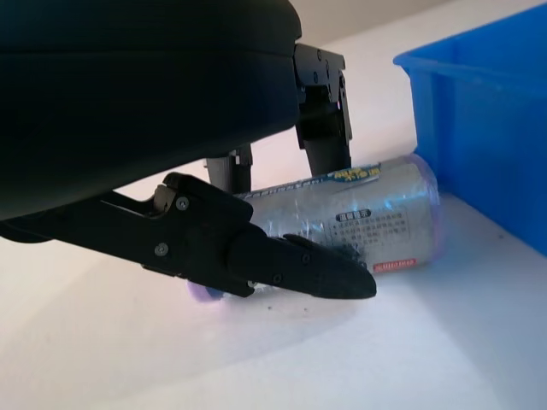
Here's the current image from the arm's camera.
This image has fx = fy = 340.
For the spot at column 483, row 49 and the spot at column 458, row 327, which is farther from the camera? Answer in a sentence.
Checking the spot at column 483, row 49 against the spot at column 458, row 327, the farther from the camera turns out to be the spot at column 483, row 49.
Say how far the spot at column 483, row 49 is from the spot at column 546, row 298. Measure in inches. Answer in a sentence.
The spot at column 483, row 49 and the spot at column 546, row 298 are 4.9 inches apart.
depth from camera for the spot at column 518, row 85
Measure in inches. Answer in a sentence.
Along the camera's viewing axis, the spot at column 518, row 85 is 4.1 inches out.
Is the spot at column 514, row 115 nearer the camera than the spot at column 476, row 193, or is it the reverse? Answer in a sentence.
Of the spot at column 514, row 115 and the spot at column 476, row 193, the shallower in depth is the spot at column 514, row 115.
Where along the depth axis is the spot at column 546, row 298, counting from the camera? Measure in inches. Answer in a sentence.
The image puts the spot at column 546, row 298 at a depth of 4.8 inches.
